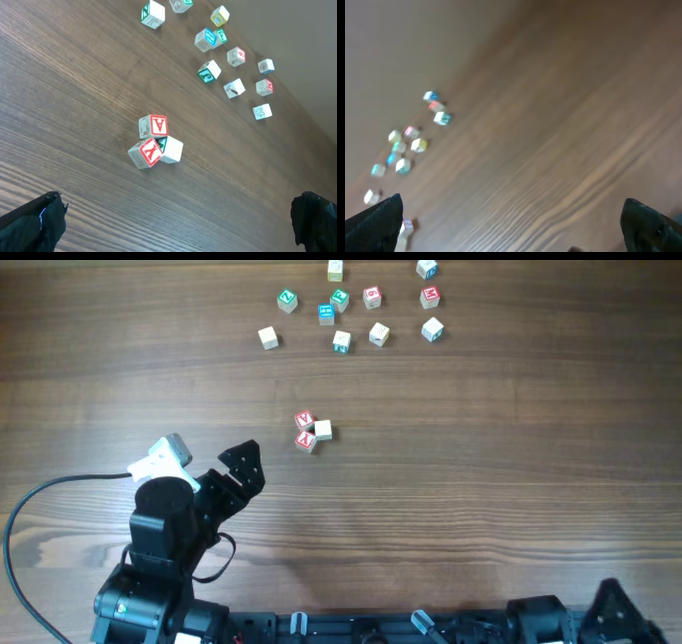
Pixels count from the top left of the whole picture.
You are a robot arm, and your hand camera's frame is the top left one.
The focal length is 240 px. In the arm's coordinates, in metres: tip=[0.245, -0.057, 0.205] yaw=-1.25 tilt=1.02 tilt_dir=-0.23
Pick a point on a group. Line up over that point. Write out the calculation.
Group: pixel (154, 140)
Where the gripper would land: (43, 205)
Offset right in the picture ≈ 0.113 m
Offset up in the picture ≈ 0.087 m
Picture right, in the arm's axes = (cos(yaw), sin(yaw)) = (cos(-1.25), sin(-1.25)) = (0.315, -0.949)
Picture up, in the arm's axes = (-sin(yaw), cos(yaw)) = (0.949, 0.315)
Move = offset right × picture right + offset up × picture up = 0.113 × (0.315, -0.949) + 0.087 × (0.949, 0.315) = (0.118, -0.080) m
Goal = tip + move = (0.245, -0.057) + (0.118, -0.080) = (0.363, -0.137) m
Length of the move = √(0.118² + (-0.080)²) = 0.143 m
Already lined up (within 0.02 m)? 0.143 ≥ 0.02, so no
